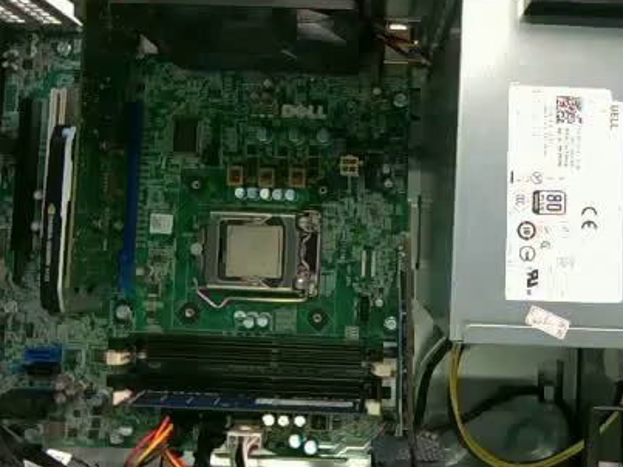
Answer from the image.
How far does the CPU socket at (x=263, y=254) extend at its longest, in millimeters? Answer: About 67 mm
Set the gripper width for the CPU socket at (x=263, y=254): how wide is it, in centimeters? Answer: About 4.6 cm
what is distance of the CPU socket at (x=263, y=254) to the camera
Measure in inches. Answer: About 14.0 in
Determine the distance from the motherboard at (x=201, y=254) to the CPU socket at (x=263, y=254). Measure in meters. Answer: About 0.036 m
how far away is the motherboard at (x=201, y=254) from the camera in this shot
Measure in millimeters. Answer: About 356 mm
